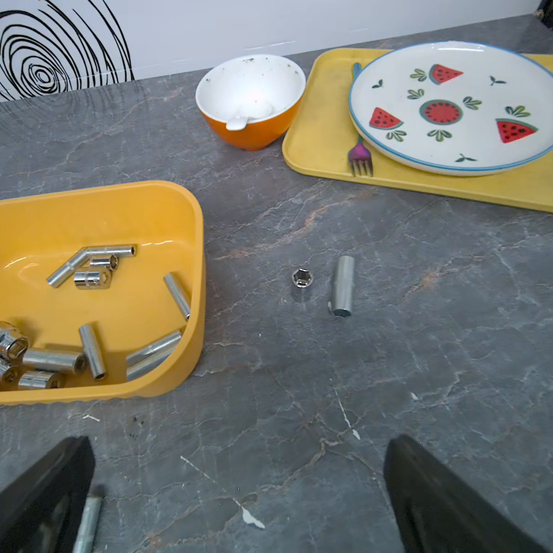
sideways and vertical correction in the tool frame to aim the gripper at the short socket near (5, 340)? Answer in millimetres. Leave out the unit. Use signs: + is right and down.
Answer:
[-193, 71]
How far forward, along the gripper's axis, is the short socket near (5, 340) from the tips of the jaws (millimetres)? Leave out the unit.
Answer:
141
